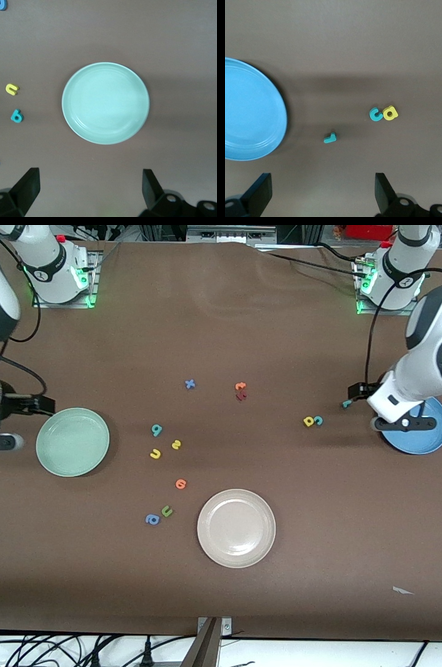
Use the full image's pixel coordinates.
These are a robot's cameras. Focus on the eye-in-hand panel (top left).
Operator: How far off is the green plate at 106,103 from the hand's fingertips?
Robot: 26.8 cm
